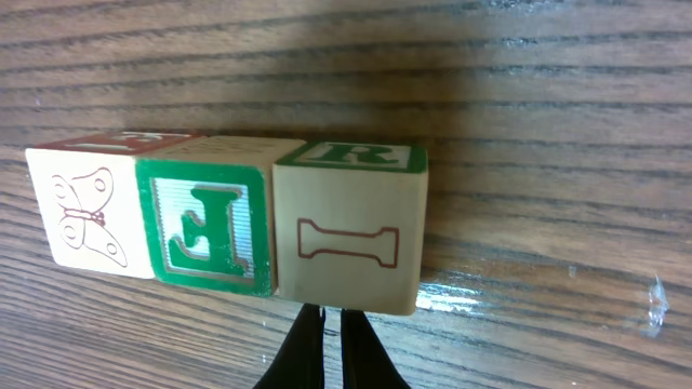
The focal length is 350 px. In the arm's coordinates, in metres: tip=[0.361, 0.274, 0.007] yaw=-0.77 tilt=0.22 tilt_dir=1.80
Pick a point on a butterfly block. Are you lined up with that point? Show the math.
Butterfly block: pixel (82, 166)
Going straight down, the gripper lands at: (350, 293)
Offset right in the picture ≈ -0.055 m
Offset up in the picture ≈ 0.044 m
Picture right, in the arm's axes = (cos(yaw), sin(yaw)) = (cos(-0.77), sin(-0.77)) = (0.718, -0.696)
Picture up, in the arm's axes = (-sin(yaw), cos(yaw)) = (0.696, 0.718)
Move = offset right × picture right + offset up × picture up = -0.055 × (0.718, -0.696) + 0.044 × (0.696, 0.718) = (-0.009, 0.070) m
New position = tip + move = (0.361, 0.274) + (-0.009, 0.070) = (0.352, 0.344) m
Length of the move = √((-0.009)² + 0.070²) = 0.071 m
Lined up (within 0.02 m)? 0.071 ≥ 0.02, so no
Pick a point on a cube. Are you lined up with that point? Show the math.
Cube: pixel (349, 185)
Going straight down, the gripper lands at: (350, 293)
Offset right in the picture ≈ 0.005 m
Offset up in the picture ≈ 0.044 m
Picture right, in the arm's axes = (cos(yaw), sin(yaw)) = (cos(-0.77), sin(-0.77)) = (0.718, -0.696)
Picture up, in the arm's axes = (-sin(yaw), cos(yaw)) = (0.696, 0.718)
Move = offset right × picture right + offset up × picture up = 0.005 × (0.718, -0.696) + 0.044 × (0.696, 0.718) = (0.034, 0.028) m
New position = tip + move = (0.361, 0.274) + (0.034, 0.028) = (0.395, 0.302) m
Length of the move = √(0.034² + 0.028²) = 0.044 m
Lined up (within 0.02 m)? 0.044 ≥ 0.02, so no
